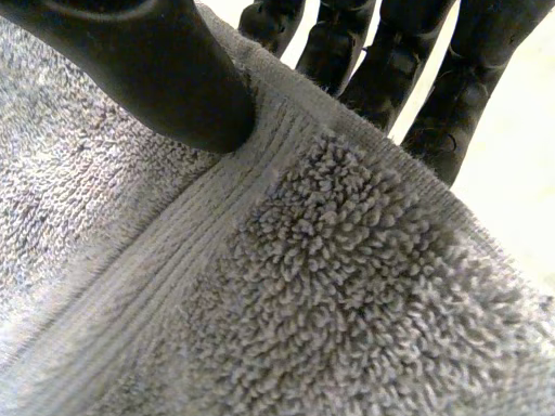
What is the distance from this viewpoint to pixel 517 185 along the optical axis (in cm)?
57.8

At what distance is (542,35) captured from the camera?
0.53 metres

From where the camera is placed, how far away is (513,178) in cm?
58.0

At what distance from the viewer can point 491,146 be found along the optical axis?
1.934 feet

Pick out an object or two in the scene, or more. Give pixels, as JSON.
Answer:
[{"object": "towel", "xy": [306, 311]}]

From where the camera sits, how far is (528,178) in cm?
56.8

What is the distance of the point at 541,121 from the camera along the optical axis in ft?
1.80

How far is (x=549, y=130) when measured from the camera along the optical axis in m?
0.55

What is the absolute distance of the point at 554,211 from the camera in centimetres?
55.6
